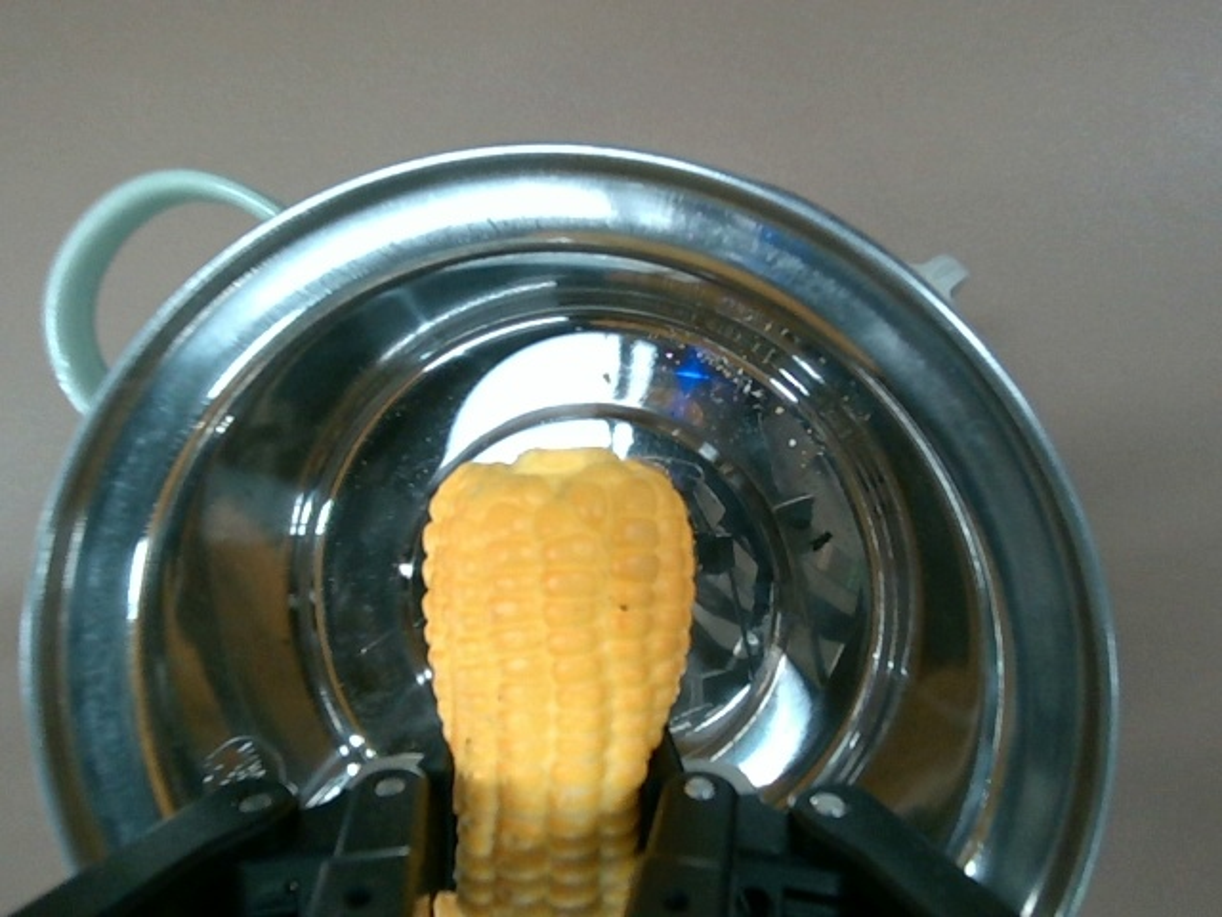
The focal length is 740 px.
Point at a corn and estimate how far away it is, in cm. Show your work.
Position in the image: (558, 553)
Edges: (433, 684), (679, 680)
Apparent size = √((679 − 433)² + (684 − 680)²) = 246 px
True size ≈ 4.1 cm
Depth = focal length × true size / apparent size = 740 × 4.1 / 246 = 12.3 cm
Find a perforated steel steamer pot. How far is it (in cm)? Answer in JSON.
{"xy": [902, 635], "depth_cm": 20.8}
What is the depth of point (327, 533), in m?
0.225
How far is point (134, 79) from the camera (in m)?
0.296
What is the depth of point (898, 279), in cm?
14.1
